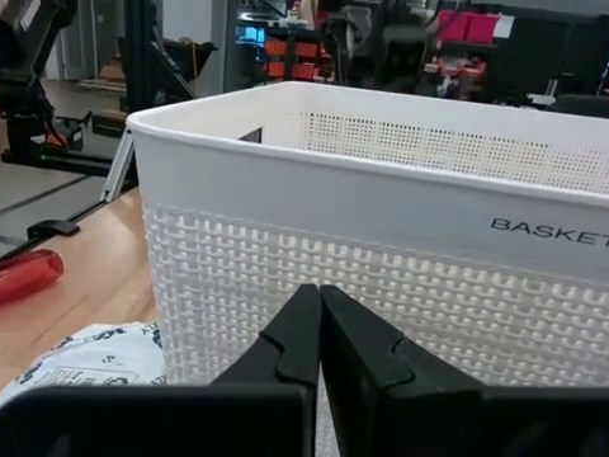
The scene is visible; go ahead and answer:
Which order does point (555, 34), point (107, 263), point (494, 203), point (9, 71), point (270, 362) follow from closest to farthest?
point (270, 362) < point (494, 203) < point (107, 263) < point (9, 71) < point (555, 34)

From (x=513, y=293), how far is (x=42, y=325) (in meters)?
0.372

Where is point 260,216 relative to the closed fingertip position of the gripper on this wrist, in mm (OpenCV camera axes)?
(-16, -23, 14)

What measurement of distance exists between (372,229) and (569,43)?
4311 mm

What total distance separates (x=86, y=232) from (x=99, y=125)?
396.0 centimetres

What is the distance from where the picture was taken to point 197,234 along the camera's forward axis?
0.131 meters

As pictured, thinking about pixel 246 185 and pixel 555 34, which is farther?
pixel 555 34

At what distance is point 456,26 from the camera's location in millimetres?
1936

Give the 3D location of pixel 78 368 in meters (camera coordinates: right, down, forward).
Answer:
(-0.142, 0.088, 0.247)

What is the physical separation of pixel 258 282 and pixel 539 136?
0.312 metres

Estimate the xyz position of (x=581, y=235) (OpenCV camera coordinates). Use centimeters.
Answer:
(7.1, 0.2, 10.9)

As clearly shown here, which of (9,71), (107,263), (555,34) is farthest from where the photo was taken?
(555,34)

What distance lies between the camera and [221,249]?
13.1cm

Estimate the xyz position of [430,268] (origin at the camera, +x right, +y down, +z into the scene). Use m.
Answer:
(0.036, 0.011, 0.120)

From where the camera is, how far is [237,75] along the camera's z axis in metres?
5.250

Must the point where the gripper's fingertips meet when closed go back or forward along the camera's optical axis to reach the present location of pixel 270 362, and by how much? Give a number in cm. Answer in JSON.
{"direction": "back", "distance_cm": 4.5}

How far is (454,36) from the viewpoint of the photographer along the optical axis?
1946 millimetres

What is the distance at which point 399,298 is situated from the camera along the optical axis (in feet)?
0.412

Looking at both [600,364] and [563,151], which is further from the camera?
[563,151]

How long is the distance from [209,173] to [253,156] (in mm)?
15

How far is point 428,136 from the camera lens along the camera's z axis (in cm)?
35.6

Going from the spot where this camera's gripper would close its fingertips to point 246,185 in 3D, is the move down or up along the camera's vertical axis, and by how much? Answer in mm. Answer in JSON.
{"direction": "up", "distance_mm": 32}

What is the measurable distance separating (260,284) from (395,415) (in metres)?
0.082

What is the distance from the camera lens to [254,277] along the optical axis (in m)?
0.132

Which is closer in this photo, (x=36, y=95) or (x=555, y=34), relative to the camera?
(x=36, y=95)

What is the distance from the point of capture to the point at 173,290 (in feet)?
0.469

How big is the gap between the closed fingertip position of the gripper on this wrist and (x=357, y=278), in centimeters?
2.0
